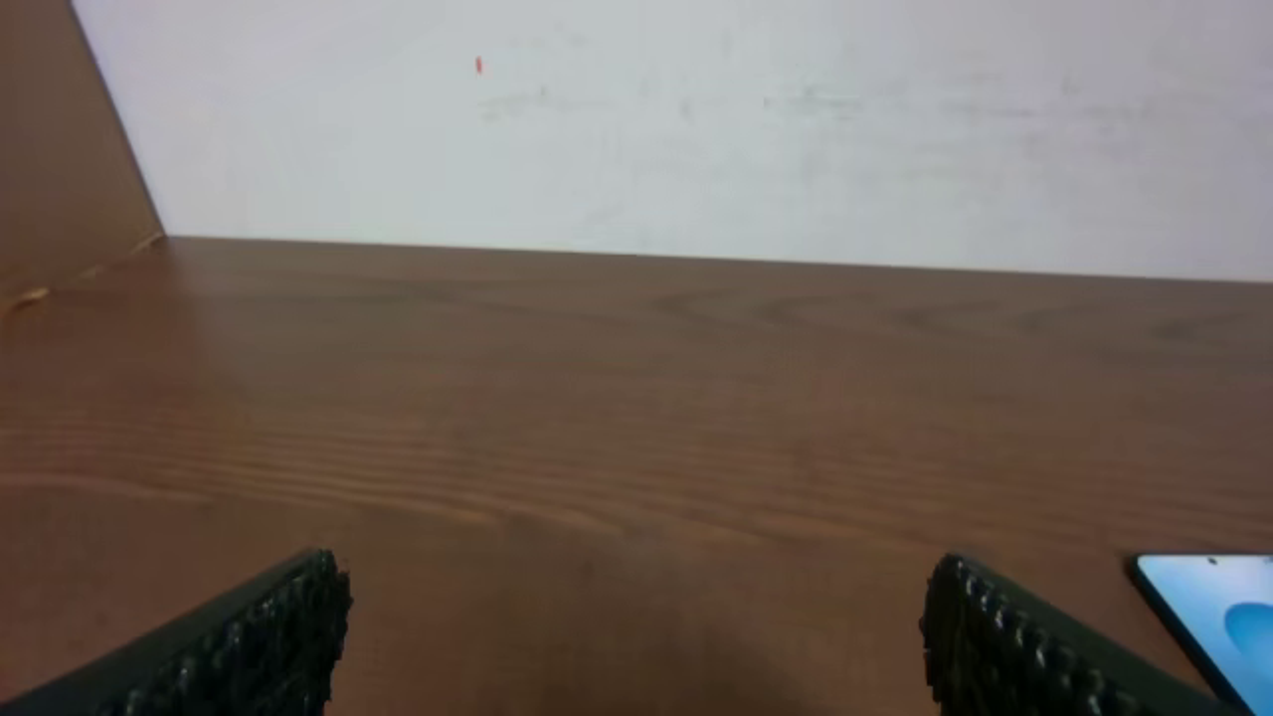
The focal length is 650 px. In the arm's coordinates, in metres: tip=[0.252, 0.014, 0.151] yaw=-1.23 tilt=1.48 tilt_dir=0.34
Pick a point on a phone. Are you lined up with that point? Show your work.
Phone: at (1208, 589)
Where the gripper would land, going straight down: below the image
Error right in the image ≈ 0.254 m
Error up in the image ≈ 0.125 m
Image right, in the arm's axes = (cos(yaw), sin(yaw)) = (cos(-1.23), sin(-1.23)) = (0.334, -0.942)
Image up, in the arm's axes = (-sin(yaw), cos(yaw)) = (0.942, 0.334)
Move = error right × image right + error up × image up = 0.254 × (0.334, -0.942) + 0.125 × (0.942, 0.334) = (0.203, -0.198) m
Target = tip + move = (0.252, 0.014) + (0.203, -0.198) = (0.455, -0.184) m
Length of the move = √(0.203² + (-0.198)²) = 0.284 m
Lined up (within 0.02 m)? 0.284 ≥ 0.02, so no
